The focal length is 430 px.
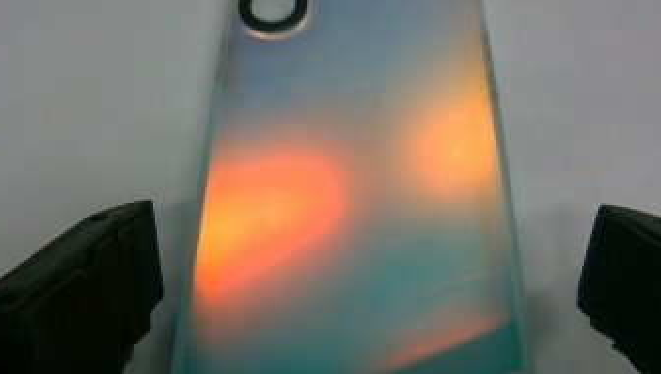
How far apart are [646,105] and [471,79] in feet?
0.17

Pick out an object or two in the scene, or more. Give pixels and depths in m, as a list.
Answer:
- shiny case [357,211]: 0.092 m

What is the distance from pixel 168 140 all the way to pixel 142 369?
2.34 inches

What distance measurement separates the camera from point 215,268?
8.7cm

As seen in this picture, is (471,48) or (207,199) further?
(471,48)

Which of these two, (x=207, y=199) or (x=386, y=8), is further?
(x=386, y=8)

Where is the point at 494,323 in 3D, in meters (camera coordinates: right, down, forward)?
(0.032, 0.027, 0.083)

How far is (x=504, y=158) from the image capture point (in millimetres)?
115

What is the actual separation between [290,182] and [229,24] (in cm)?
6.3

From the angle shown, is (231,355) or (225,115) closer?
(231,355)

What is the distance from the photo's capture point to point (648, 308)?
71 millimetres

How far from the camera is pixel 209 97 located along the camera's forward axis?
123mm

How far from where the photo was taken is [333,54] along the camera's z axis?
0.12m

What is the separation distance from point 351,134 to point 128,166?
2.38 inches

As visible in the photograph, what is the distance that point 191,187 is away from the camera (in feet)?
0.37

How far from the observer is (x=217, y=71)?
0.409 ft

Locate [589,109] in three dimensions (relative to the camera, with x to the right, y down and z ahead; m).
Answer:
(0.074, -0.022, 0.123)

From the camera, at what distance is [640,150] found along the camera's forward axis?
118 millimetres
